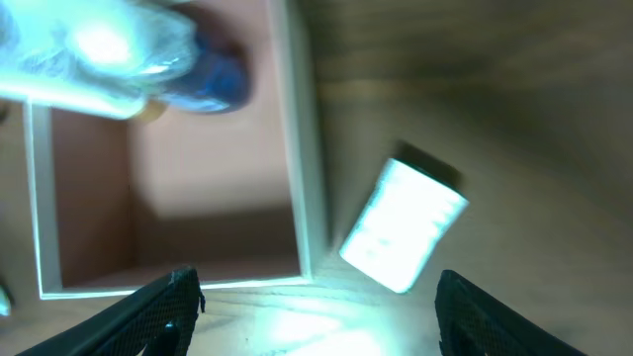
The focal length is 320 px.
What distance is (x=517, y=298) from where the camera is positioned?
243 mm

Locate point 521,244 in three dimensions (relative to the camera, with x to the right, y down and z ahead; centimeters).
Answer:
(15.9, 5.2, 24.3)

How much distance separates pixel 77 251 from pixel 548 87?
383 millimetres

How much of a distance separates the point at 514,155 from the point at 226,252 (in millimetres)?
251

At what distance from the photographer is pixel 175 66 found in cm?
19.6

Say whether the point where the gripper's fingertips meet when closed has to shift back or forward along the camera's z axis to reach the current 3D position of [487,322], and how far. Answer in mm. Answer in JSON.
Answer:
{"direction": "back", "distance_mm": 28}

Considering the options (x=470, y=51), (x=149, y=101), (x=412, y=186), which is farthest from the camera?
(x=149, y=101)

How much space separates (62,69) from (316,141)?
181mm

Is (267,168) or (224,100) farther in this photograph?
(267,168)

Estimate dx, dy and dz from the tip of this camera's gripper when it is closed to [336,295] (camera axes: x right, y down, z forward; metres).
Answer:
(0.020, 0.065, 0.174)

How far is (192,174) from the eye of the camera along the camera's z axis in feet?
0.97

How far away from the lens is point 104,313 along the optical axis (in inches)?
2.52

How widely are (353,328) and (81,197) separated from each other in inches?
9.67

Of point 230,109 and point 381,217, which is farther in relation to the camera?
point 230,109

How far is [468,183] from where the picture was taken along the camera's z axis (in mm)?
252

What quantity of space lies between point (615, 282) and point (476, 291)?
9.53 inches

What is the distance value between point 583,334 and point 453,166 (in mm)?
153

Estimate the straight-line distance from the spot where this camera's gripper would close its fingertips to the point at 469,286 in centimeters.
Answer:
4.3

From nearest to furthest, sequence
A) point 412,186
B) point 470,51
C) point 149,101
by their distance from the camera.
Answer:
point 412,186
point 470,51
point 149,101

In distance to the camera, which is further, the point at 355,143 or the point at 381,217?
the point at 355,143

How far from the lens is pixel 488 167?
0.25 m

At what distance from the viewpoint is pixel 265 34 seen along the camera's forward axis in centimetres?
28.6

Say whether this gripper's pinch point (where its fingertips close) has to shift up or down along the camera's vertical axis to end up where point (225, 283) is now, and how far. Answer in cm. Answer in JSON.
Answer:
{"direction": "down", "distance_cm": 3.0}

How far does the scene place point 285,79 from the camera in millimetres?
188

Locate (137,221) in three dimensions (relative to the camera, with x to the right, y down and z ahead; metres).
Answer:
(-0.168, 0.043, 0.306)

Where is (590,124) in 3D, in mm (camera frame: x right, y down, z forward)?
(206, -39, 237)

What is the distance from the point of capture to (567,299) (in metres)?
0.24
